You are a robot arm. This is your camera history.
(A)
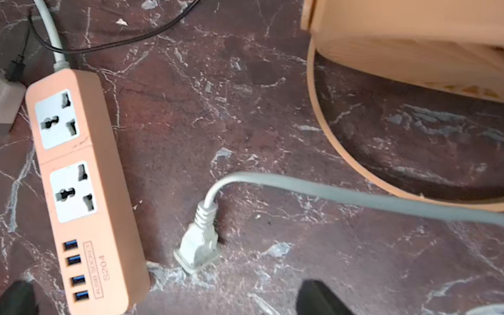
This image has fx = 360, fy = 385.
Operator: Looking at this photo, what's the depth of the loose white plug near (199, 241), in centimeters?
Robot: About 22.5 cm.
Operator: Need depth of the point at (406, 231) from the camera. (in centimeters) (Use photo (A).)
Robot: Looks like 23.4 cm.
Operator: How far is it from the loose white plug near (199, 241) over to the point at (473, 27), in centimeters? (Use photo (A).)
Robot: Close to 17.1 cm.
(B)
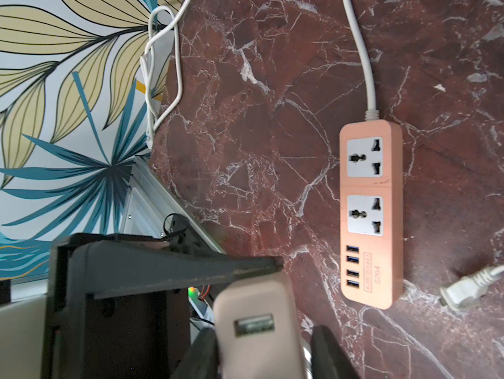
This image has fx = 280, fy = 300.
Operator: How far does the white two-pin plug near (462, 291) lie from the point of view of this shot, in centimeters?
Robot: 21.0 cm or so.
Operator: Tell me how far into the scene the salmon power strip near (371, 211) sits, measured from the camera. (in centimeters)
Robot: It's roughly 25.4 cm from the lens.
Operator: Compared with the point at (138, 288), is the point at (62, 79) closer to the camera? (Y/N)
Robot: N.
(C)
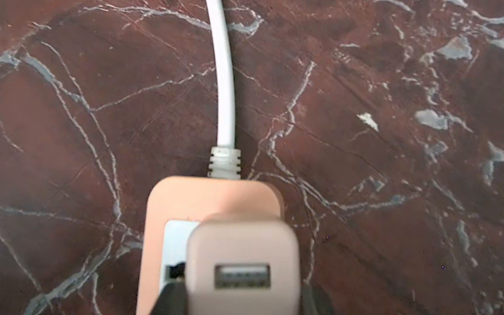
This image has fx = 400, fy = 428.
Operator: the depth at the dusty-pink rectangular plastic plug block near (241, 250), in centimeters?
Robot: Somewhere near 9.2 cm.
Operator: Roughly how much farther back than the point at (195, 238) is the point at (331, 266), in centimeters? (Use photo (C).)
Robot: 7.9 cm more distance.
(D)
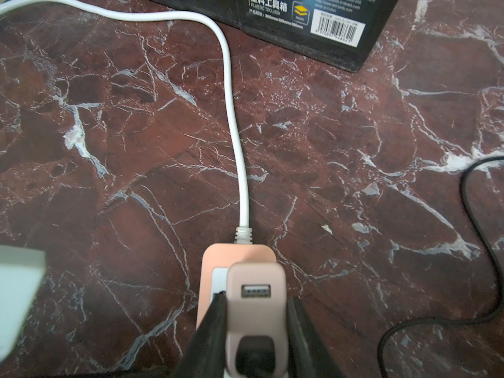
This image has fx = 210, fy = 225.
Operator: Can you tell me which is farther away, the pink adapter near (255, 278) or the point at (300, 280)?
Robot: I think the point at (300, 280).
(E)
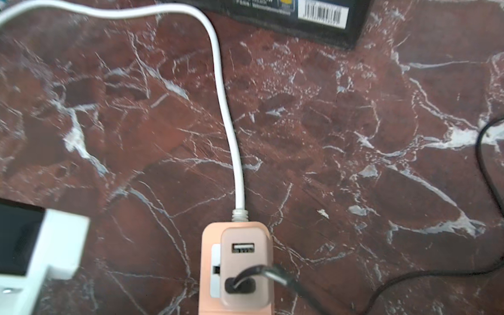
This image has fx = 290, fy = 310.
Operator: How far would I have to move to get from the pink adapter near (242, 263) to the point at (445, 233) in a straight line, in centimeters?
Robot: ~15.9 cm
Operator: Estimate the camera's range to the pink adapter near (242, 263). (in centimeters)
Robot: It's about 15.1 cm away.
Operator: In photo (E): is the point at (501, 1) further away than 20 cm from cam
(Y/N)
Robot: Y.
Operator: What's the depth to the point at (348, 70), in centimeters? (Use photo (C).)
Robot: Roughly 17.7 cm.
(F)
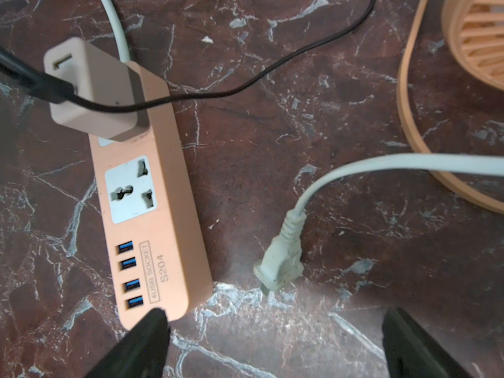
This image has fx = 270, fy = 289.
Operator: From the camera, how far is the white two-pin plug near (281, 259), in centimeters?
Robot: I'd say 15.1 cm.
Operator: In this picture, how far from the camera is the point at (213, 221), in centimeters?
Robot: 19.8 cm from the camera.
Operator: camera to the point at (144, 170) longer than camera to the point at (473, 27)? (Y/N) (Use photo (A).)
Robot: Y.
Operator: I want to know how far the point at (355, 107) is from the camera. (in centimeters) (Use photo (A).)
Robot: About 23.3 cm.
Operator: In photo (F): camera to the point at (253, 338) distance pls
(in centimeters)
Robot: Approximately 18.5 cm.
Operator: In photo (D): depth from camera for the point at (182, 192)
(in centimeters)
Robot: Roughly 18.7 cm from the viewpoint.
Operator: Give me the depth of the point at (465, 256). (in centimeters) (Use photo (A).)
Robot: Maybe 23.0 cm.
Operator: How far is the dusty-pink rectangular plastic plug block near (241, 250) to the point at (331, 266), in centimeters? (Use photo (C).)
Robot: The distance is about 8.9 cm.
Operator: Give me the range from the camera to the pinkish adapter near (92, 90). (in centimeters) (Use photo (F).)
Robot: 14.2 cm or so.
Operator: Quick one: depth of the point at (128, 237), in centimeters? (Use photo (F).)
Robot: Close to 18.2 cm.
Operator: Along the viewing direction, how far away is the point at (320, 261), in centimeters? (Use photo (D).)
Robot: I'd say 16.3 cm.
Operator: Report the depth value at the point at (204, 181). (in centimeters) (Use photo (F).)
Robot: Approximately 20.1 cm.
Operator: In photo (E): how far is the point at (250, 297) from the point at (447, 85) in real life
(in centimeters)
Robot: approx 23.3 cm
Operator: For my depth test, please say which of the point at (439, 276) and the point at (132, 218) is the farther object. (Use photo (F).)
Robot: It would be the point at (132, 218).
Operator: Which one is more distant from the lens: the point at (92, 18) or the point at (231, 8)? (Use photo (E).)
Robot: The more distant is the point at (92, 18).
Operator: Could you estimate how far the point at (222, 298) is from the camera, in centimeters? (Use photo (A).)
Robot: Somewhere near 25.7 cm.
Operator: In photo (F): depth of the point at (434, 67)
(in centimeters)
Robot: Looks like 15.4 cm.
